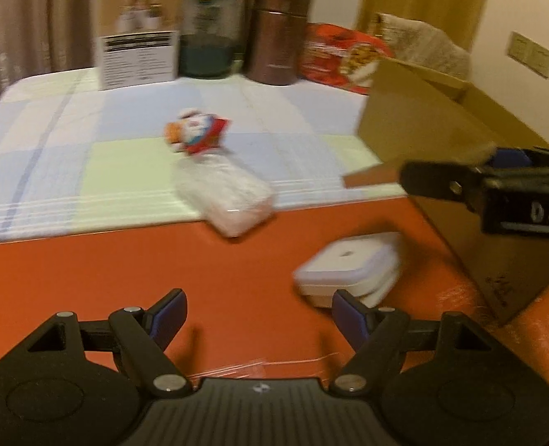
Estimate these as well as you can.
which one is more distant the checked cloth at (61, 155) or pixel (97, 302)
The checked cloth at (61, 155)
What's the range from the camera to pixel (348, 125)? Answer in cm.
46.4 cm
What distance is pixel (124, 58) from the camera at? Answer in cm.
39.5 cm
